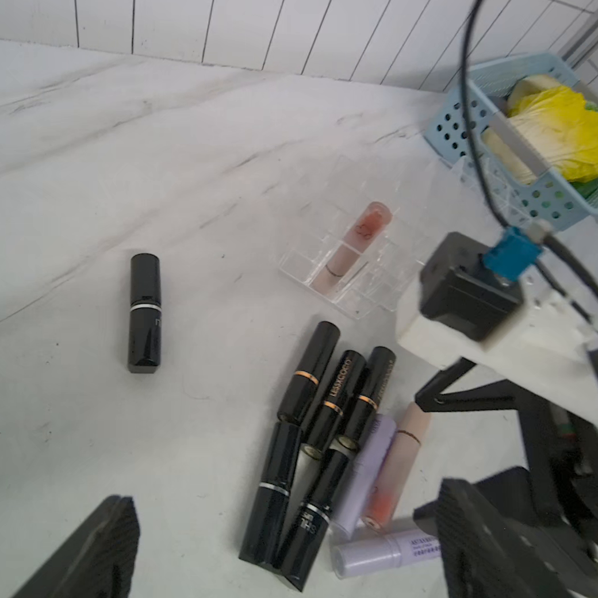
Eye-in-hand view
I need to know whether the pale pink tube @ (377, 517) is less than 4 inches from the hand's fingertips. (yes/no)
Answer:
no
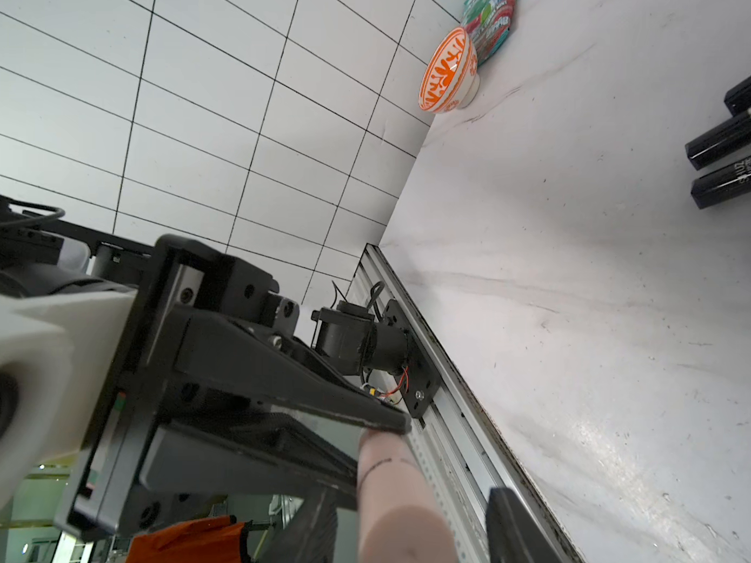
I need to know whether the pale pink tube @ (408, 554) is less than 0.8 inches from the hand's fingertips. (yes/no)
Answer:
no
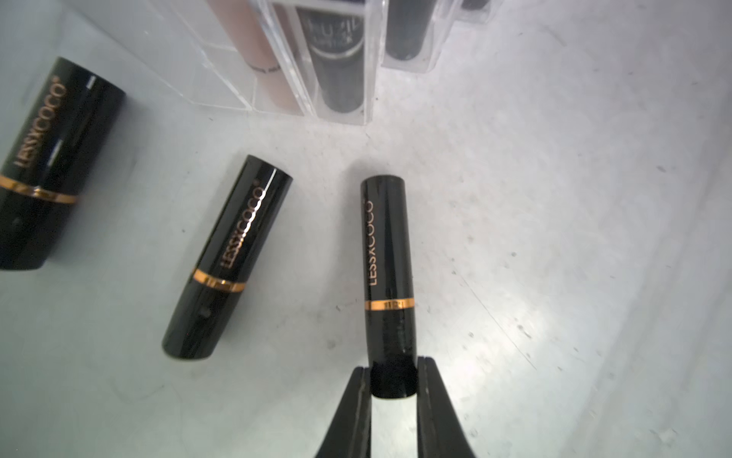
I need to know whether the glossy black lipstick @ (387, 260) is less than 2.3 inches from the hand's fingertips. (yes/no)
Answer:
yes
